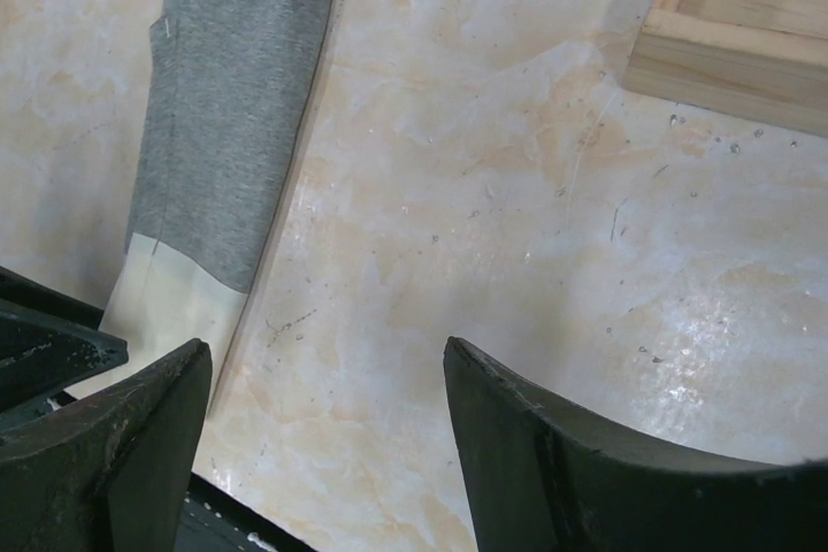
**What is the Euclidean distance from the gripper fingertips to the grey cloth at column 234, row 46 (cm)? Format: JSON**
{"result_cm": 16}

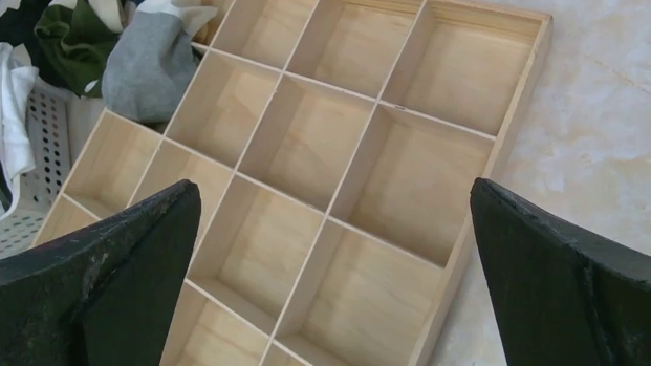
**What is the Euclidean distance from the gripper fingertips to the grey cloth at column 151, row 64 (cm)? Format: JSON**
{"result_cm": 40}

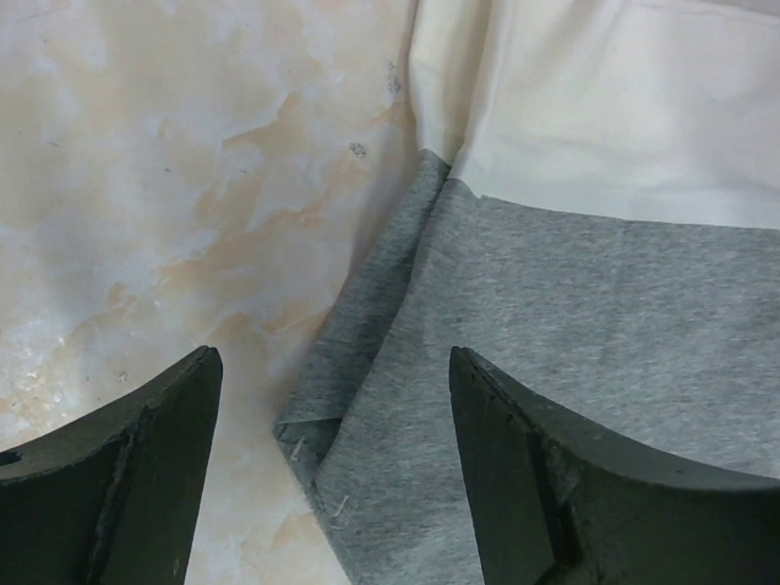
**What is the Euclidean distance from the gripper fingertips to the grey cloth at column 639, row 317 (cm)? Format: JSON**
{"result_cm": 11}

